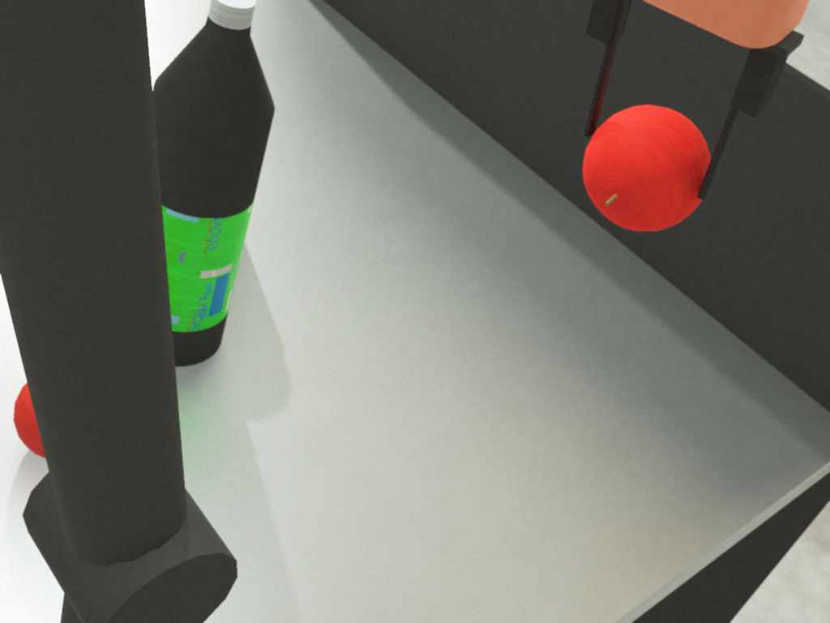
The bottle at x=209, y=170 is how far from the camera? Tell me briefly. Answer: I'd say 0.762m.
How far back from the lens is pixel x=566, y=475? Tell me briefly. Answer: Maybe 0.918m.
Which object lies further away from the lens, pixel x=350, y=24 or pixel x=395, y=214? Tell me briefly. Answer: The farther one is pixel x=350, y=24.
